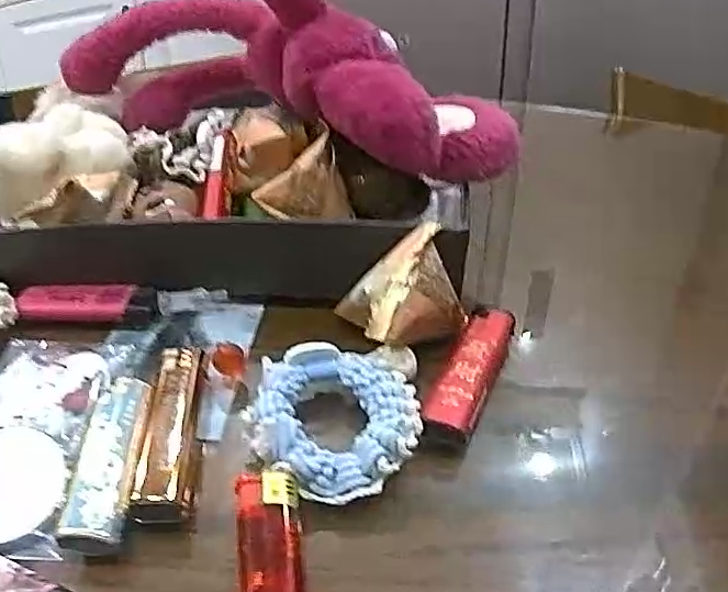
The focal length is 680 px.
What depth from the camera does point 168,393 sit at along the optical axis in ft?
0.809

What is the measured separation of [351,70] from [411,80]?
0.033 metres

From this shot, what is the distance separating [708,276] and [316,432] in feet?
0.821

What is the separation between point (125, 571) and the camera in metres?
0.196

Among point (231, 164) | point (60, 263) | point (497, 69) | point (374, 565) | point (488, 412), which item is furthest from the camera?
point (497, 69)

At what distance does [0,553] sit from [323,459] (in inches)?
4.72

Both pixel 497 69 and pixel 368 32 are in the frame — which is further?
pixel 497 69

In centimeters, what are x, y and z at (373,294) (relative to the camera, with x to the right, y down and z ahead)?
(0.4, 0.0, 26.8)

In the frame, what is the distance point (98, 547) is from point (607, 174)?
414mm

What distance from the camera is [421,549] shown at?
205 millimetres

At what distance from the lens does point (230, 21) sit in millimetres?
373

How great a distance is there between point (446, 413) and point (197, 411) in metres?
0.092

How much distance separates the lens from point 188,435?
23.2 centimetres

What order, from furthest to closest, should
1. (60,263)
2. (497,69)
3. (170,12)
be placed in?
(497,69) > (170,12) > (60,263)

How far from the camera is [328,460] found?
219 millimetres

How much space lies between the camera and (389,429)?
22.5 cm

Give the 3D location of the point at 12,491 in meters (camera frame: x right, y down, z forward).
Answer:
(-0.127, 0.064, 0.211)

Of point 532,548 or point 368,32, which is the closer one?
point 532,548

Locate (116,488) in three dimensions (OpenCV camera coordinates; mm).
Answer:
(-84, 62, 210)

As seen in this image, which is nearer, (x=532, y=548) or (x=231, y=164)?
(x=532, y=548)

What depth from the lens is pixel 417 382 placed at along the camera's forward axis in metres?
0.273

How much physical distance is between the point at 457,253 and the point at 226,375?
11.1 centimetres

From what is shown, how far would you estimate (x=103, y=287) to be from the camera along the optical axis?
0.317 metres
